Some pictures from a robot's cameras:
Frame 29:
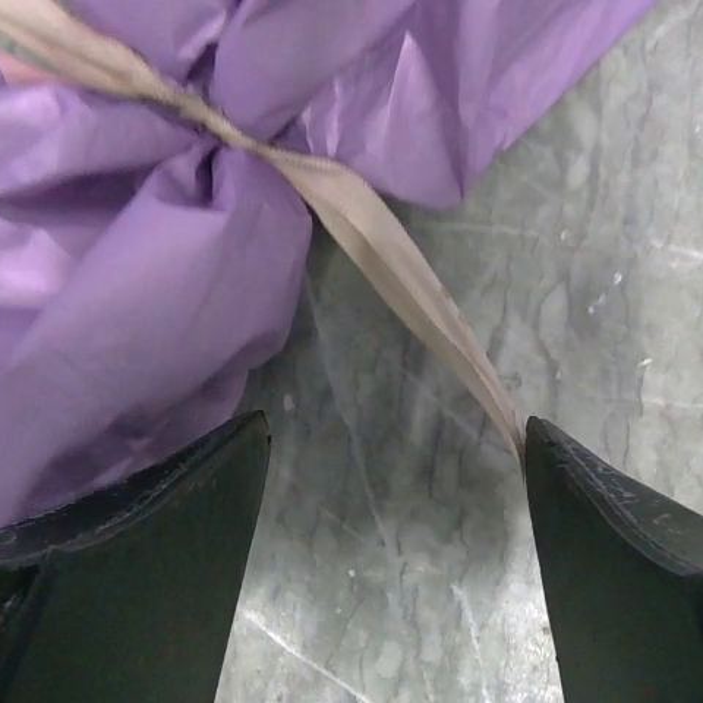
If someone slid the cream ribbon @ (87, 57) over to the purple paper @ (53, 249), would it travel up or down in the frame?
down

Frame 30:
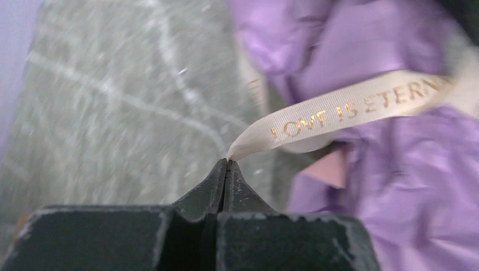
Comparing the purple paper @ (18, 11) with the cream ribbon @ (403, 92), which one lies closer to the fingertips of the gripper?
cream ribbon

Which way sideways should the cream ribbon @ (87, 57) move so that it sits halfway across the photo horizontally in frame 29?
right

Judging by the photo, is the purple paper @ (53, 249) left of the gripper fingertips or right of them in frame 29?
left

